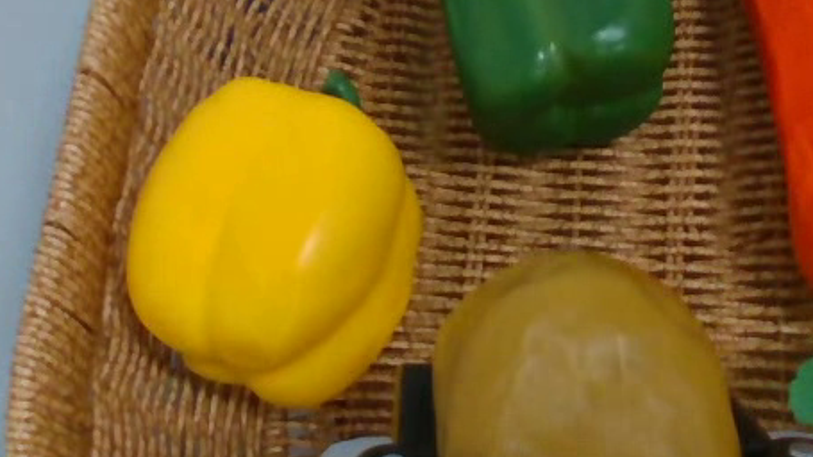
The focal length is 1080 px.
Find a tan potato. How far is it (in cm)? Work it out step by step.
Pixel: (590, 415)
Opposite edges: (437, 425), (733, 413)
Apparent span = sqrt((733 - 437)^2 + (425 - 413)^2) = 296 px
Physical span ≈ 4.2 cm
Depth = focal length * physical span / apparent span = 1080 * 4.2 / 296 = 15.3 cm
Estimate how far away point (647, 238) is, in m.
0.314
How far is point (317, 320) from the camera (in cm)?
26.3
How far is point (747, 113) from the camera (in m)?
0.317
